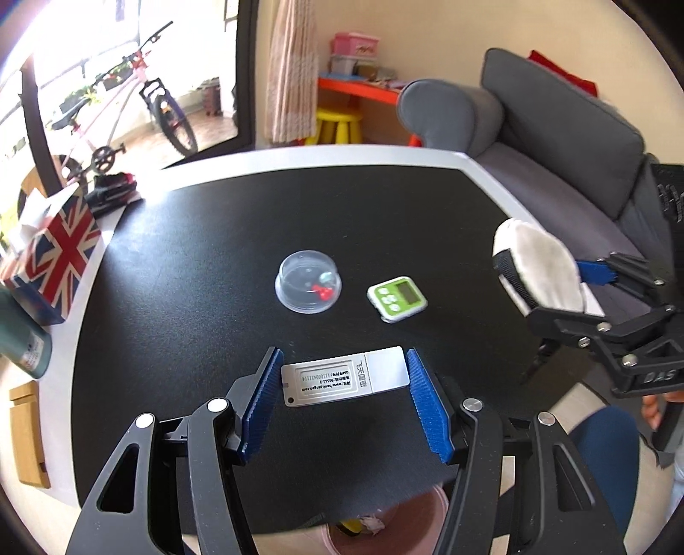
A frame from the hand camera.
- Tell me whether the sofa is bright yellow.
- No, the sofa is grey.
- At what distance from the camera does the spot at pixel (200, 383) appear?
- Somewhere near 178 mm.
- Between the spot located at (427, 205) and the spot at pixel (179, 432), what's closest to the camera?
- The spot at pixel (179, 432) sits closer.
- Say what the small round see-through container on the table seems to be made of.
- Clear plastic
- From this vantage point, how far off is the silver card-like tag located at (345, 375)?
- It's 111 mm away.
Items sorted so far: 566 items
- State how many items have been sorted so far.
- So far, 566 items have been sorted.
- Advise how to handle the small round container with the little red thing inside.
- Grip gently and keep it upright
